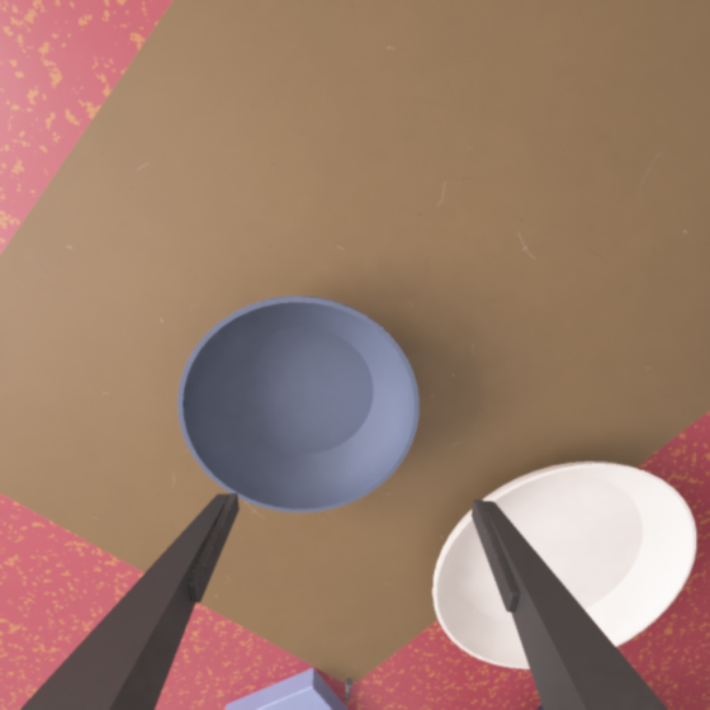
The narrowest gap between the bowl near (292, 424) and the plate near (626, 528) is 5.4 cm.
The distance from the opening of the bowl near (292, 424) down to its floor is 2.2 cm.
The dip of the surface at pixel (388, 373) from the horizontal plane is 41 degrees.
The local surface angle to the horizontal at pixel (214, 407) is 40 degrees.
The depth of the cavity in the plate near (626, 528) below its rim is 1.5 cm.
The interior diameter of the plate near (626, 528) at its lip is 14.6 cm.
